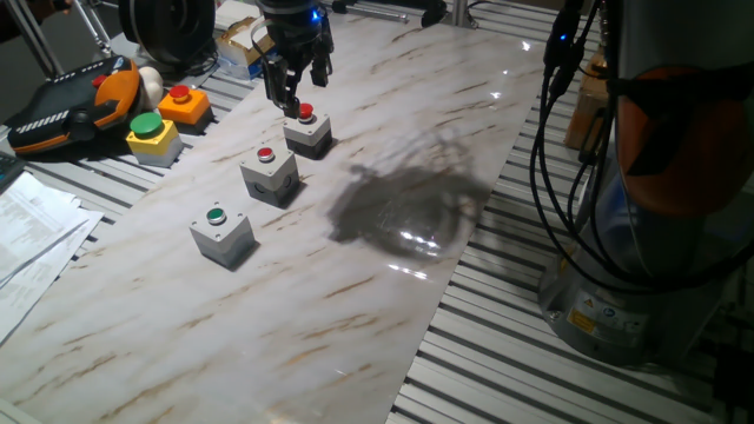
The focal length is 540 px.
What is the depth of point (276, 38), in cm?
73.8
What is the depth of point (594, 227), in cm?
69.3
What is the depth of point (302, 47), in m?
0.77
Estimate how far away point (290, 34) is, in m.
0.73
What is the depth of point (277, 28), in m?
0.72
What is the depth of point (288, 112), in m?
0.81
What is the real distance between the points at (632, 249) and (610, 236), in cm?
2.9
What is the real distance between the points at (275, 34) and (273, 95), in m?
0.08
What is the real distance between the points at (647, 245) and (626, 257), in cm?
2.8
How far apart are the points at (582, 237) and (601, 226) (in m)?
0.03
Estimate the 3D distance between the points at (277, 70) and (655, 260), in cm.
53.9
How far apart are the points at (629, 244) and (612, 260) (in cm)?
2.9
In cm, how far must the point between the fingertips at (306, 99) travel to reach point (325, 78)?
4.7
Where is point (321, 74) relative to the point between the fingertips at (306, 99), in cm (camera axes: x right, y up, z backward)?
2.1, 4.1, -0.9
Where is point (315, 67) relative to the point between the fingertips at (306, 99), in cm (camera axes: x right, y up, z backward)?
1.2, 5.1, -0.4
